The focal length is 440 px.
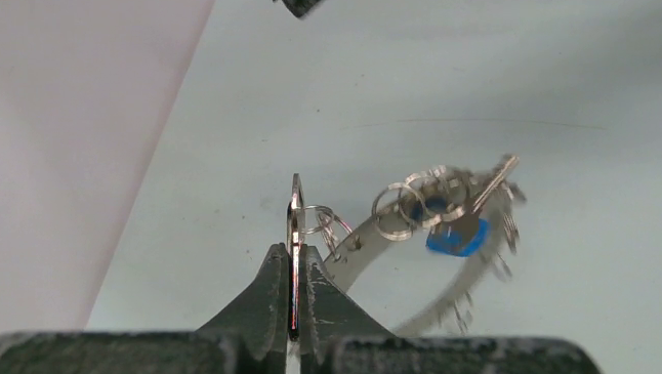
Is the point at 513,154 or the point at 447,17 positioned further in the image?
the point at 447,17

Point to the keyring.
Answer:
(363, 240)

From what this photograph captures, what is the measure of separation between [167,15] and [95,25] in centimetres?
12.2

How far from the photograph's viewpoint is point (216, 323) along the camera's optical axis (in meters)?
0.083

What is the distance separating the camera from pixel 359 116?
510 mm

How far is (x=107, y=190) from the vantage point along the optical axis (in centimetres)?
65.8

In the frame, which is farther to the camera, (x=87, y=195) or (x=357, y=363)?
(x=87, y=195)

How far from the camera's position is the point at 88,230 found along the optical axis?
0.642 metres

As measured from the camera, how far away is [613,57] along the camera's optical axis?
389 mm

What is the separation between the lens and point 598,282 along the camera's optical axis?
33.9 cm

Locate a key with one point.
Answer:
(452, 238)

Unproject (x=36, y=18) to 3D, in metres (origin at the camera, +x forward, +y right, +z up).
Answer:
(0.550, -0.384, 0.219)

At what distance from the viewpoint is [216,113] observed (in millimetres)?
651

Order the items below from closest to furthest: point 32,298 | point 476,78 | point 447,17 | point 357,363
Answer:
point 357,363, point 476,78, point 447,17, point 32,298

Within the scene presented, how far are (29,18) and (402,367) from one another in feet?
2.247

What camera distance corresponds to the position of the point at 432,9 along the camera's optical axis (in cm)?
50.4

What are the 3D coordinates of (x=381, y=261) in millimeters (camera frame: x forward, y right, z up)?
(434, 49, -73)

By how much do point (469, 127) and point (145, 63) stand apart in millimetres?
511

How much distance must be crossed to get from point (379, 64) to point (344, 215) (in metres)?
0.184
